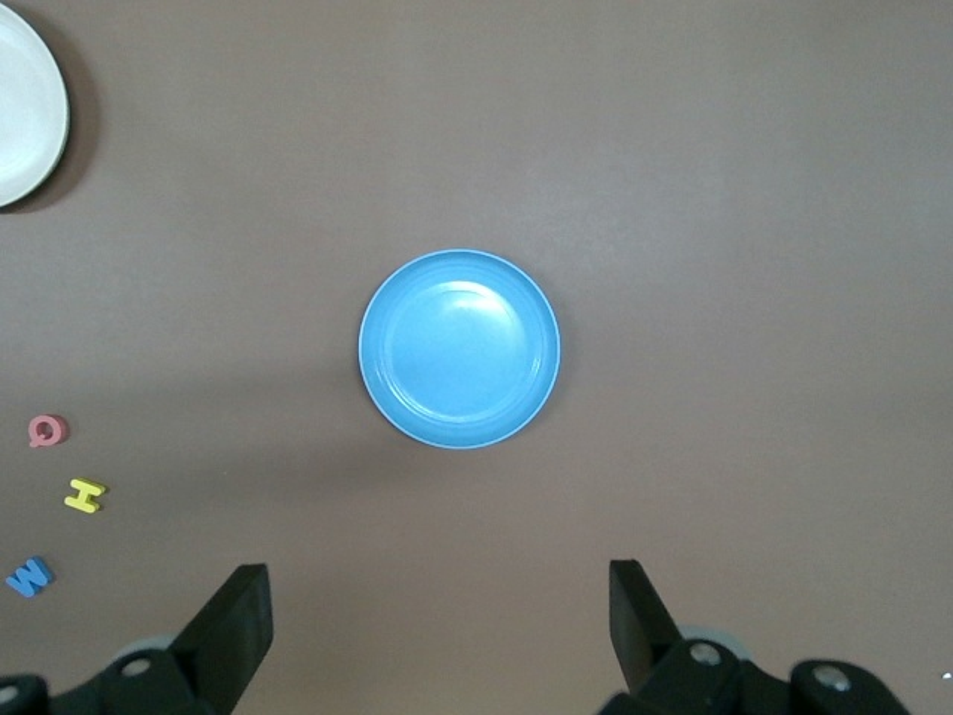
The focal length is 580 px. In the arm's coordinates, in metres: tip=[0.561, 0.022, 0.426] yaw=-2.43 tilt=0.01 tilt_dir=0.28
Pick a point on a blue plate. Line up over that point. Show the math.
Blue plate: pixel (457, 349)
Going straight down, the gripper lands at: (470, 372)
Gap right in the picture: about -0.012 m
Gap up in the picture: about 0.023 m
Picture right, in the arm's axes = (cos(yaw), sin(yaw)) = (cos(-2.43), sin(-2.43)) = (-0.757, -0.653)
Picture up, in the arm's axes = (-sin(yaw), cos(yaw)) = (0.653, -0.757)
Move = gap right * picture right + gap up * picture up = -0.012 * (-0.757, -0.653) + 0.023 * (0.653, -0.757) = (0.024, -0.010) m
New position = tip + move = (0.561, 0.022) + (0.024, -0.010) = (0.585, 0.012) m
Distance to move = sqrt(0.024^2 + (-0.010)^2) = 0.026 m
Lined up already (within 0.02 m)? 0.026 >= 0.02, so no
